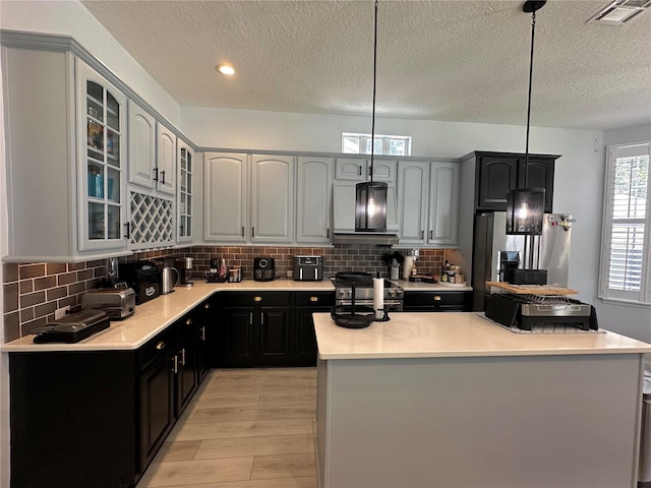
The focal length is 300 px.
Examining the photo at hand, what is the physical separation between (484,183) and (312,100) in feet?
7.12

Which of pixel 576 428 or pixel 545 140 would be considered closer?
pixel 576 428

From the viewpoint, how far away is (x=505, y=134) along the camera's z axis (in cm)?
400

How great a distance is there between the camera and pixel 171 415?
2117 millimetres

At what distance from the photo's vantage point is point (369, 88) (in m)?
3.01

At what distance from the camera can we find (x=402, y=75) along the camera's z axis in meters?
2.74

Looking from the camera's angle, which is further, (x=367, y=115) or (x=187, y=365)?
(x=367, y=115)

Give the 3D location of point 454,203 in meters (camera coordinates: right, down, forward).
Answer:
(1.62, -0.50, 3.72)

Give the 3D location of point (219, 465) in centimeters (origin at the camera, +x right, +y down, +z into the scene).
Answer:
(-70, 146, 195)

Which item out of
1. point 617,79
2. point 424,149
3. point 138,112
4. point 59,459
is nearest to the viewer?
point 59,459

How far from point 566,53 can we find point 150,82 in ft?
12.0

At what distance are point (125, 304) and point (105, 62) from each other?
1805 mm

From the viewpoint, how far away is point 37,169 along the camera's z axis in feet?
4.97

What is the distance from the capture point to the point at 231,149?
11.2 feet

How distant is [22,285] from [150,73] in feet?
7.20

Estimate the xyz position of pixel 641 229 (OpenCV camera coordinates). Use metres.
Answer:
(4.04, -0.19, 3.79)

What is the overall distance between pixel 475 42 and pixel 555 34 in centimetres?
53

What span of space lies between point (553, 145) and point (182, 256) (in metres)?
5.14

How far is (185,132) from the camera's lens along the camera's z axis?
143 inches

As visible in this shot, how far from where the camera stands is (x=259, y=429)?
2.30 m

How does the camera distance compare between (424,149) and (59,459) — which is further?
(424,149)

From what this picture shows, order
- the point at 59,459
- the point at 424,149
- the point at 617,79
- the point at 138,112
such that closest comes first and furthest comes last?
1. the point at 59,459
2. the point at 138,112
3. the point at 617,79
4. the point at 424,149

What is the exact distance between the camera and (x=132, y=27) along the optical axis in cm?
217
